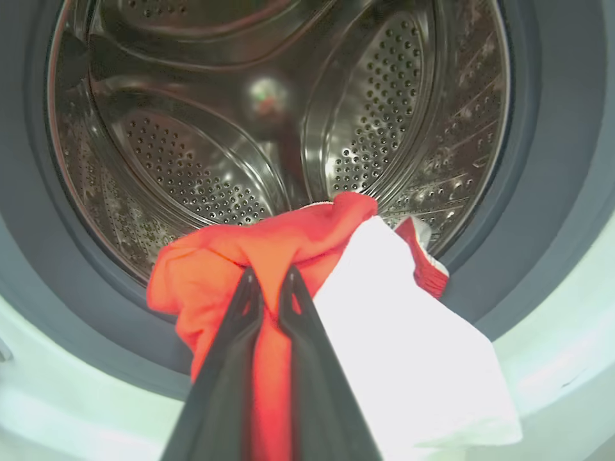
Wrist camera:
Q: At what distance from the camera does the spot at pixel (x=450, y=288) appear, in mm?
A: ~223mm.
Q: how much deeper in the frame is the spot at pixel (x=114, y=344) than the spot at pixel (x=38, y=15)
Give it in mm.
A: ~44mm.
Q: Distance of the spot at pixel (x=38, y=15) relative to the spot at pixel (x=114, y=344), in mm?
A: ~191mm.
